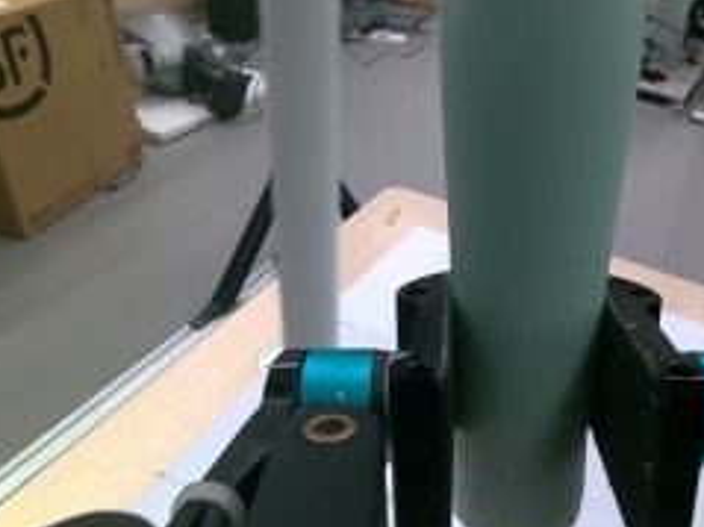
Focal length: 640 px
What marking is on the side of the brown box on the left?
Black printed letters and a curved line
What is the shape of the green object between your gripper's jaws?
Cylindrical
Give me the range from the camera to pixel (x=363, y=178). Give it in m. Round it.
About 2.1 m.
Order pixel (x=142, y=263) and the spot at (x=540, y=210) by distance to the camera: which is closest?
The spot at (x=540, y=210).
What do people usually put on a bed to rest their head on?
A pillow
How far is pixel (x=216, y=72) to pixel (x=466, y=204)? Give it in m. Round it.
About 2.4 m.
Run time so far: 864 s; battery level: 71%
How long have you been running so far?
864 s
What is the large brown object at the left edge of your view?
It is a cardboard box.
